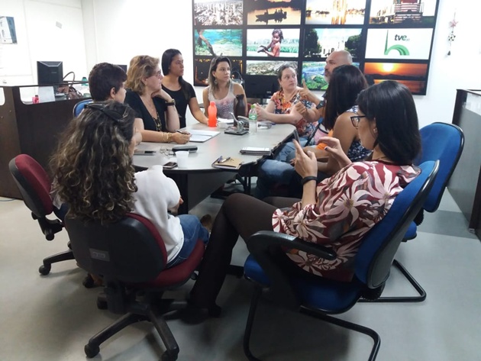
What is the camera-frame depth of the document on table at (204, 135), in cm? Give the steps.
Edges: (188, 132), (219, 132)
Actual size across the view ≈ 23.1 cm
Size in pixels = 219 - 188 = 31 px
Focal length ≈ 360 px
Distance from the camera = focal length × actual size / size in pixels = 360 × 23.1 / 31 = 268.3 cm
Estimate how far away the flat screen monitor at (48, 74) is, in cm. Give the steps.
Edges: (37, 73), (63, 73)
Actual size across the view ≈ 29.8 cm
Size in pixels = 63 - 37 = 26 px
Distance from the camera = focal length × actual size / size in pixels = 360 × 29.8 / 26 = 412.6 cm
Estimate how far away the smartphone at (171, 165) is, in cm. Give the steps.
Edges: (162, 165), (177, 165)
Actual size across the view ≈ 7.7 cm
Size in pixels = 177 - 162 = 15 px
Distance from the camera = focal length × actual size / size in pixels = 360 × 7.7 / 15 = 184.8 cm
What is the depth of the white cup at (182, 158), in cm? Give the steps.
Edges: (182, 150), (182, 168)
Actual size across the view ≈ 9.6 cm
Size in pixels = 168 - 150 = 18 px
Distance from the camera = focal length × actual size / size in pixels = 360 × 9.6 / 18 = 192.0 cm
